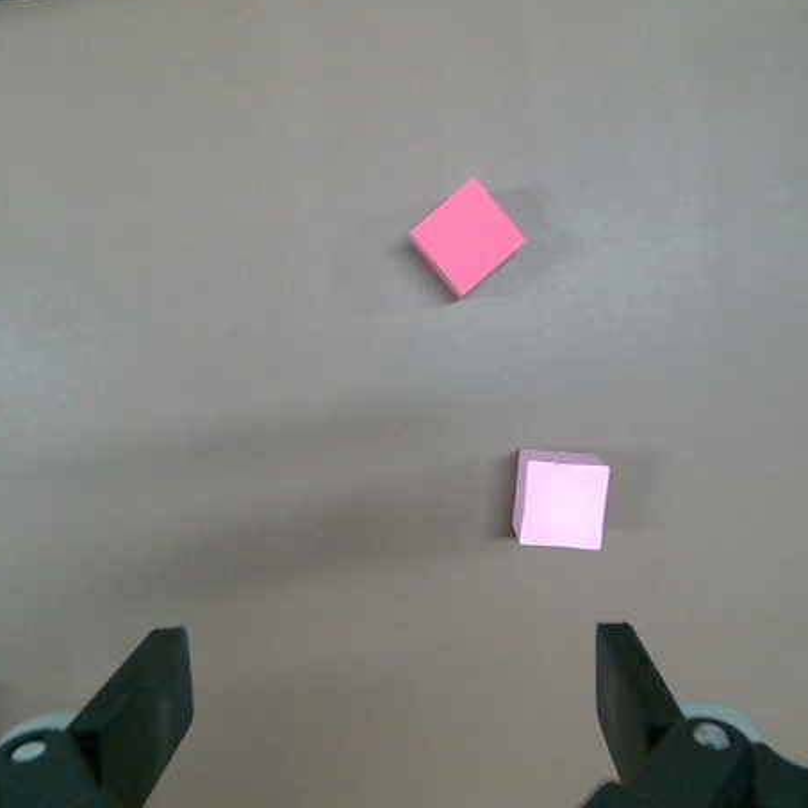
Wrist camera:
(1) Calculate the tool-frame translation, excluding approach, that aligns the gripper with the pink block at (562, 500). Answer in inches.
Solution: Aligning the claw with the pink block at (562, 500) in the tool frame takes 4.0 inches to the right and 2.5 inches down.
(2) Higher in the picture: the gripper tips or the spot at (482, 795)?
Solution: In the picture, the gripper tips appear higher than the spot at (482, 795).
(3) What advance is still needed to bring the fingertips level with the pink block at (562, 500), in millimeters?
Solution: Close to 331 millimeters.
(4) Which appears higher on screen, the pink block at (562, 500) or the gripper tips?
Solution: In the picture, the pink block at (562, 500) appears higher than the gripper tips.
